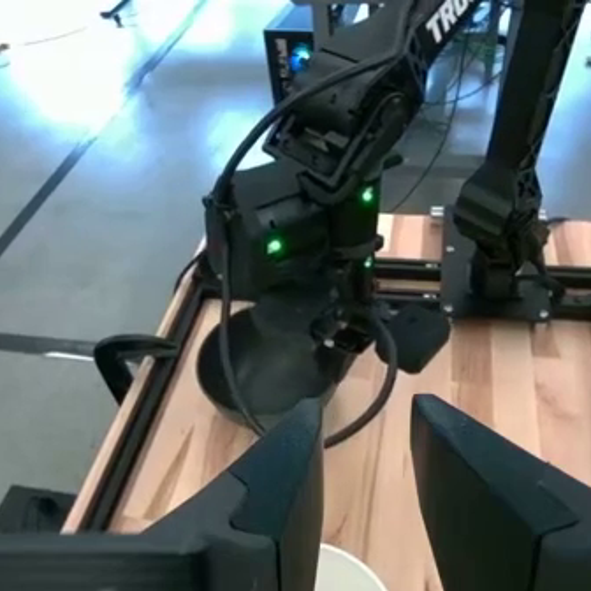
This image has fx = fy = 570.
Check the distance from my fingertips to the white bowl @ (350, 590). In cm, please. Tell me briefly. Distance is 36.8 centimeters.
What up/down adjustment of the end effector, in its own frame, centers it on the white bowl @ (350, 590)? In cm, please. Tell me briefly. It's 28.0 centimeters down.
